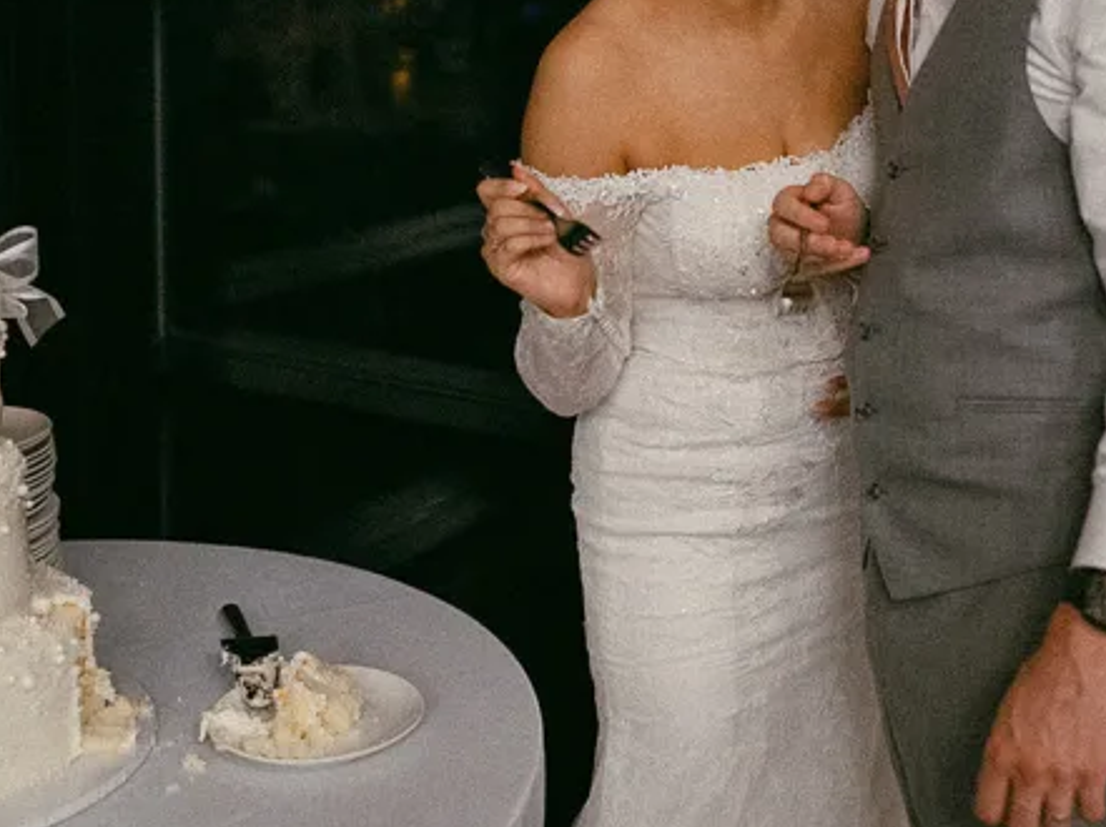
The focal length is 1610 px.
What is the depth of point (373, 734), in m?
1.562
